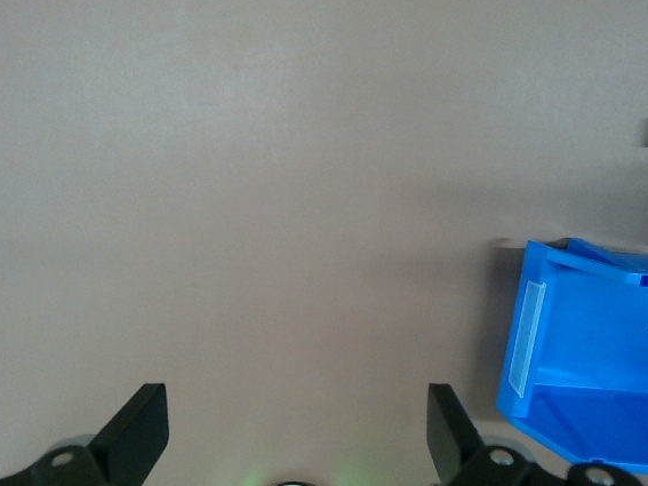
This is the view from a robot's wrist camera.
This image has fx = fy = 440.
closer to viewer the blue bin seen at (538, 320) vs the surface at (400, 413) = blue bin seen at (538, 320)
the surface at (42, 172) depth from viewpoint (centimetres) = 60
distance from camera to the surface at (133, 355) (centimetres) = 66
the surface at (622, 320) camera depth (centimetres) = 62
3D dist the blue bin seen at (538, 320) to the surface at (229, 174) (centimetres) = 44
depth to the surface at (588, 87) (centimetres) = 55
